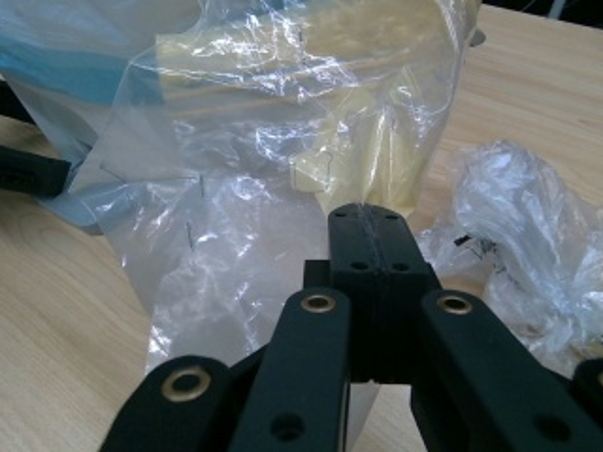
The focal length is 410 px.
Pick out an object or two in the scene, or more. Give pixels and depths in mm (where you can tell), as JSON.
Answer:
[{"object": "clear bag", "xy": [242, 234]}, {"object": "crumpled wrapper", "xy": [534, 245], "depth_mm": 170}]

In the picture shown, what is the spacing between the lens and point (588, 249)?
0.594 ft

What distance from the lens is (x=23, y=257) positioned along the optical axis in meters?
0.249

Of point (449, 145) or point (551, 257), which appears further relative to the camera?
point (449, 145)

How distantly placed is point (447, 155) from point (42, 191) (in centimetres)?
26.2

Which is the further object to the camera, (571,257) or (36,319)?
(36,319)

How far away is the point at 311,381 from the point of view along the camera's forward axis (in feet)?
0.182

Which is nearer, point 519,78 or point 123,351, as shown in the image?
point 123,351

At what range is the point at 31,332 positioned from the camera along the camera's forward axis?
21.7 centimetres

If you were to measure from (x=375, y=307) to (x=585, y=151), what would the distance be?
0.282m

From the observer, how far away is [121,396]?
0.632 ft

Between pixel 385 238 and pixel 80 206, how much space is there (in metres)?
0.222

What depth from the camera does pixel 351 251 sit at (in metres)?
0.092

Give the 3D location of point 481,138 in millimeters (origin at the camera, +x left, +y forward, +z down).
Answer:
(-134, 295, -65)

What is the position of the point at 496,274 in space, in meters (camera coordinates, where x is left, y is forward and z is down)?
(-0.091, 0.186, 0.022)

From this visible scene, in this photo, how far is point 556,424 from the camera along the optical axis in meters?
0.046

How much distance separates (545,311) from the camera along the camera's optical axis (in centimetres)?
16.6

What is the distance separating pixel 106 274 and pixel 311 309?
0.200m
